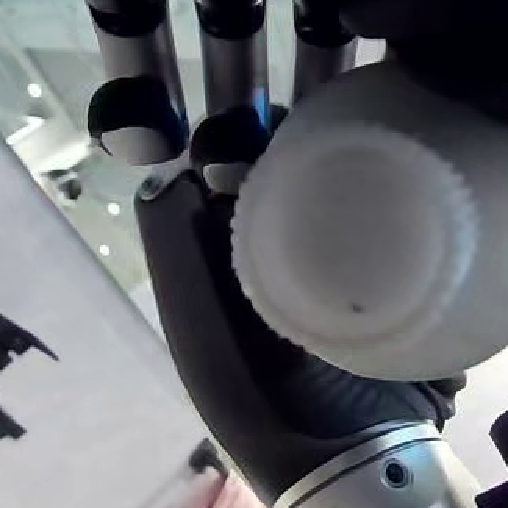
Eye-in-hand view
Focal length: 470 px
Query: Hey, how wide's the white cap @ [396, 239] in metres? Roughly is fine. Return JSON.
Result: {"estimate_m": 0.04}
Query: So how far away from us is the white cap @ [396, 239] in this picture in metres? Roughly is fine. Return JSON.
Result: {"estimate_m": 0.07}
